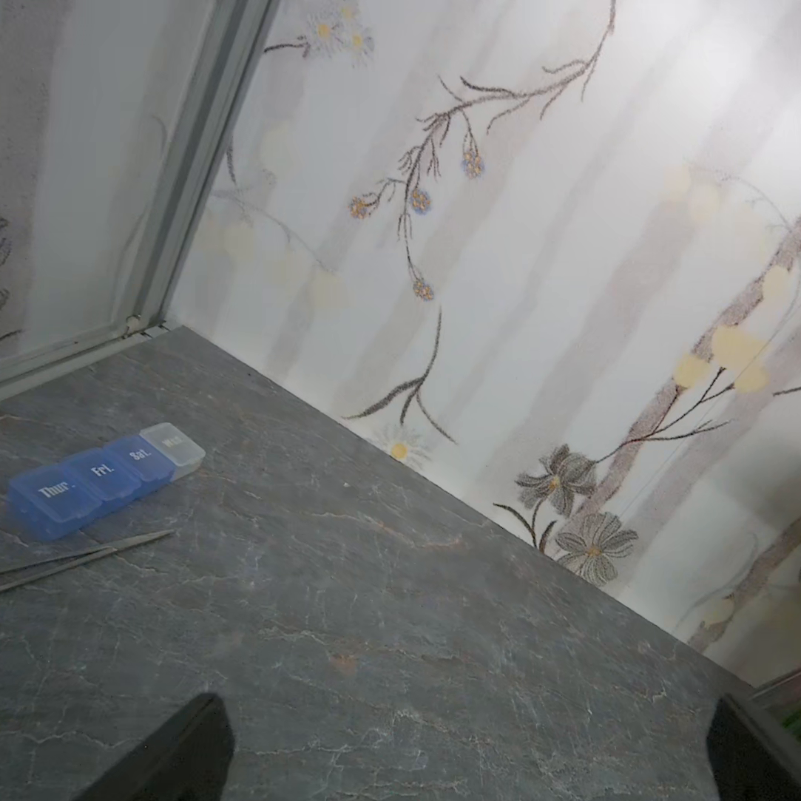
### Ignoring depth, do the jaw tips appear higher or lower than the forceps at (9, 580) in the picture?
Lower

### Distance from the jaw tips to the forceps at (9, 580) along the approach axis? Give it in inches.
5.3 inches

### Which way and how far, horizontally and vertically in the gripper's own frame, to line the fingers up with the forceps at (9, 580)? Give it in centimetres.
Left: 23.2 centimetres, then down: 8.8 centimetres

